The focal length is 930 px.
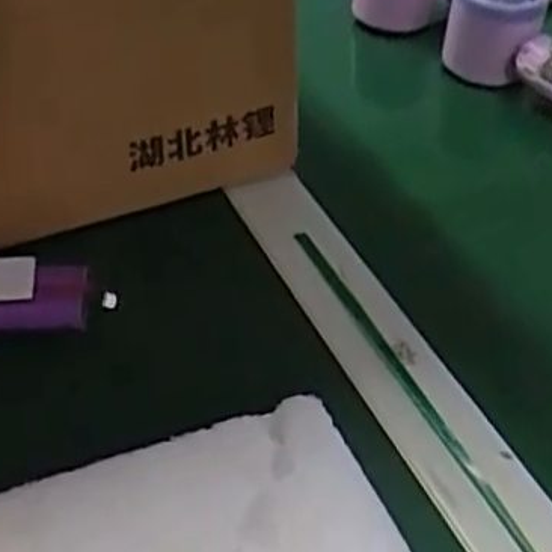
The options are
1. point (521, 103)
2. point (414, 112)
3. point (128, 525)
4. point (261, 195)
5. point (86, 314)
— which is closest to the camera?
point (128, 525)

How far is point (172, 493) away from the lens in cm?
33.8

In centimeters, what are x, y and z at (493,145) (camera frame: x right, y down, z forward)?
(14.4, -8.6, 63.1)

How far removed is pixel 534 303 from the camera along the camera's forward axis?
75.2 cm

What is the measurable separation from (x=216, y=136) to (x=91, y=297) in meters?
0.122

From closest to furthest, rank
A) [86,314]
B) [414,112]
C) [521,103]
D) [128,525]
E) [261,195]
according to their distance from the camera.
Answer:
[128,525], [86,314], [261,195], [521,103], [414,112]

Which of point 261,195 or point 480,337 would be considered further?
point 480,337

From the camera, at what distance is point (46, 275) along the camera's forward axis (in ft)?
1.428

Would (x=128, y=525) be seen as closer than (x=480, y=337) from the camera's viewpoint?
Yes

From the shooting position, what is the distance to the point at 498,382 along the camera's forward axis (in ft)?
2.595

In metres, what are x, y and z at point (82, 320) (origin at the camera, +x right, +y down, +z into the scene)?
(-0.087, 0.020, 0.419)

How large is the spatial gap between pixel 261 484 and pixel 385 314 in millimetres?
123

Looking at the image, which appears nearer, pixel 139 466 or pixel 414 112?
pixel 139 466

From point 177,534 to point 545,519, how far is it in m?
0.138

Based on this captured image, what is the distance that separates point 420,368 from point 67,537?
170mm

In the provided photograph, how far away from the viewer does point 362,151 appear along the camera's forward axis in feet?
2.404

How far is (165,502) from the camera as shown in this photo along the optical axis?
334mm

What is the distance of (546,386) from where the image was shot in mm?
782

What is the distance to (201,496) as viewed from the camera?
1.104 feet

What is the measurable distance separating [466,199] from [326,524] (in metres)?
0.391

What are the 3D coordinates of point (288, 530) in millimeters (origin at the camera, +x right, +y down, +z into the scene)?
(5, 91, 329)

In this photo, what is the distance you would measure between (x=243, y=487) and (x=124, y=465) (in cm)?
4.8

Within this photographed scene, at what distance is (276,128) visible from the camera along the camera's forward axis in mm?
501
